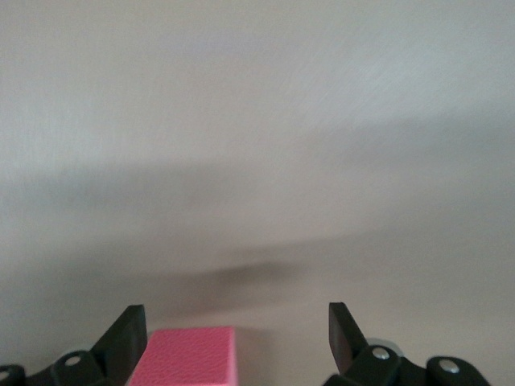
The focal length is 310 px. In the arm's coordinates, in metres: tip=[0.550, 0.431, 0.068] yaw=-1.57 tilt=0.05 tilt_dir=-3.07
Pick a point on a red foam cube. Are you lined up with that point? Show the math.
Red foam cube: at (187, 355)
Spot straight below the gripper: (243, 258)
Offset right in the picture ≈ -0.038 m
Offset up in the picture ≈ -0.057 m
Picture right, in the arm's axes = (cos(yaw), sin(yaw)) = (cos(-1.57), sin(-1.57)) = (0.001, -1.000)
Picture up, in the arm's axes = (-sin(yaw), cos(yaw)) = (1.000, 0.001)
Move = offset right × picture right + offset up × picture up = -0.038 × (0.001, -1.000) + (-0.057) × (1.000, 0.001) = (-0.057, 0.038) m
Target = tip + move = (0.550, 0.431) + (-0.057, 0.038) = (0.493, 0.469) m
Distance to move = √((-0.057)² + 0.038²) = 0.069 m
Lined up (within 0.02 m)? 0.069 ≥ 0.02, so no
